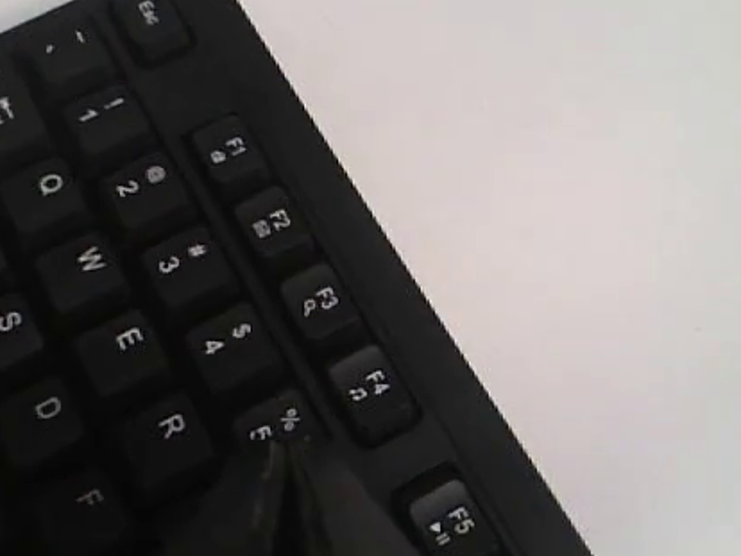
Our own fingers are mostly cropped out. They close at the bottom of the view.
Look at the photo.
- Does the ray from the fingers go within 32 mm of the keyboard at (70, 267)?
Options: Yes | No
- No
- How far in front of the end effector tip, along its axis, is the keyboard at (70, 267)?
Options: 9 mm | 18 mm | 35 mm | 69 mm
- 69 mm
